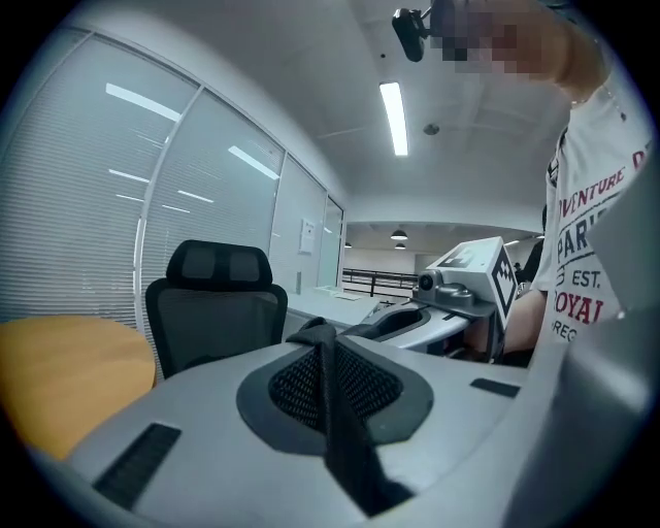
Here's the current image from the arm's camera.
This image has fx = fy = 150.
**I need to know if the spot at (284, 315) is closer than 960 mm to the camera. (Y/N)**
Y

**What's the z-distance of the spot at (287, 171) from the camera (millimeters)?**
1612 mm

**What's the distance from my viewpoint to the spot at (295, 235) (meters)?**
1.876 m

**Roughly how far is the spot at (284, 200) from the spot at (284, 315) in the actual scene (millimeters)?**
1409 mm

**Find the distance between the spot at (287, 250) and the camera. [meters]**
1.768 m

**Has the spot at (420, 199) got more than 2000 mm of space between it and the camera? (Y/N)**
Y

